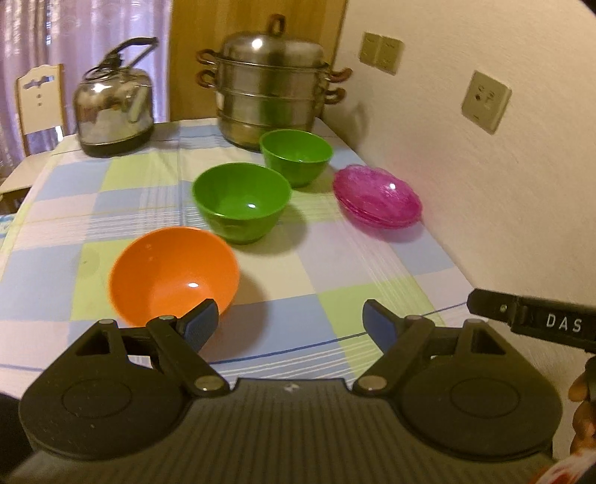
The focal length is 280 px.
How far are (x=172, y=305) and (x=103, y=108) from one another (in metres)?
0.501

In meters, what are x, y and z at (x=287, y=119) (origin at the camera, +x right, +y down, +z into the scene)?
(-0.007, -0.271, 0.601)

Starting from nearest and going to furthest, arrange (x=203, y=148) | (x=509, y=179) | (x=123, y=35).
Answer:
(x=509, y=179) → (x=203, y=148) → (x=123, y=35)

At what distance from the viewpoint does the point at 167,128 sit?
0.700 meters

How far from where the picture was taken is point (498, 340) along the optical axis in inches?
2.76

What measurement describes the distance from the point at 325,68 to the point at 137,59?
444 mm

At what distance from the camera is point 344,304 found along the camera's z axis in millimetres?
375

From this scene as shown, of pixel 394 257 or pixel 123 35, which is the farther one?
pixel 123 35

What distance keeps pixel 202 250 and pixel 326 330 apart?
0.188 meters

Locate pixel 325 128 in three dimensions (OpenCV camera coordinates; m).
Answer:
(0.109, -0.343, 0.830)

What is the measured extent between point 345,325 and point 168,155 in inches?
21.19

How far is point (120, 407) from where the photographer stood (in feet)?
0.146

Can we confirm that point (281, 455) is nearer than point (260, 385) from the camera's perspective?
Yes

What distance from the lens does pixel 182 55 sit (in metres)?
0.613

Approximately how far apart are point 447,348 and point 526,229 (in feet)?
1.302

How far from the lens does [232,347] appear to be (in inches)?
12.11

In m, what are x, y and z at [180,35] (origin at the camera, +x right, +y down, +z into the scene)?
(-0.302, -0.552, 0.568)

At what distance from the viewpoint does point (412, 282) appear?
423mm

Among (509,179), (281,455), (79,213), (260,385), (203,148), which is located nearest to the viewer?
(281,455)

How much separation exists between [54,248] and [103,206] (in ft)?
0.432

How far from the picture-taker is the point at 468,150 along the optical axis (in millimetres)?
411

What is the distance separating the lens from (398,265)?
1.464 ft

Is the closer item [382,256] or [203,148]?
[382,256]
